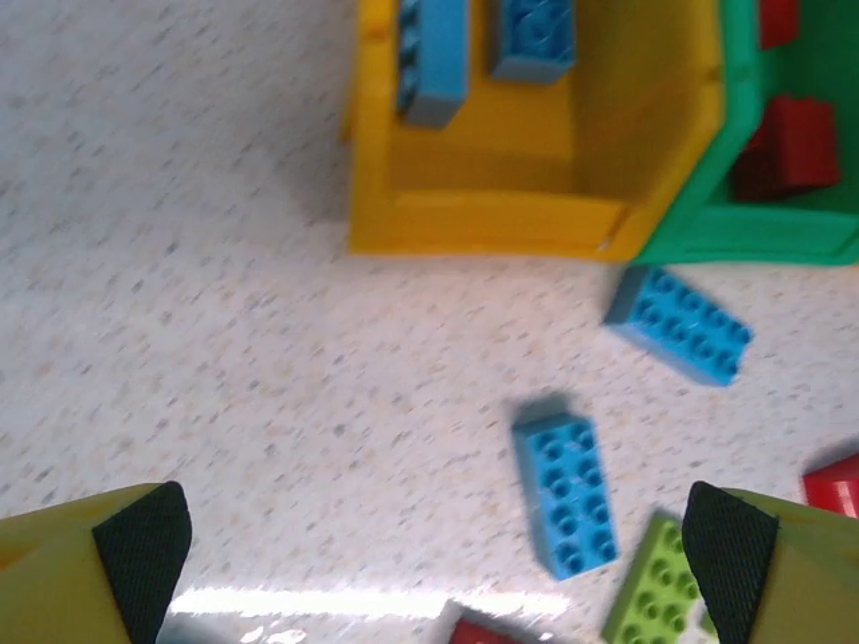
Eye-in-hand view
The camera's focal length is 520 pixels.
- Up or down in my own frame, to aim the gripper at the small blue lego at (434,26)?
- up
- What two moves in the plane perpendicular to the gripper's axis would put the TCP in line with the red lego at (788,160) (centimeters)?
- right by 15.9cm; up by 3.1cm
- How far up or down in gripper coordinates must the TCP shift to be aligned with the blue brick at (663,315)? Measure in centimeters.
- down by 2.9cm
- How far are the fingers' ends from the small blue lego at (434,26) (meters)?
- about 0.176m
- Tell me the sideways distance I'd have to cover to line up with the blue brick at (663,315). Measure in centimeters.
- right by 9.9cm
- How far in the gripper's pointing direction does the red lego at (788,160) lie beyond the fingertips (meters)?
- about 0.178m
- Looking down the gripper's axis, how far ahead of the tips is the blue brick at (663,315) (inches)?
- about 5.5in
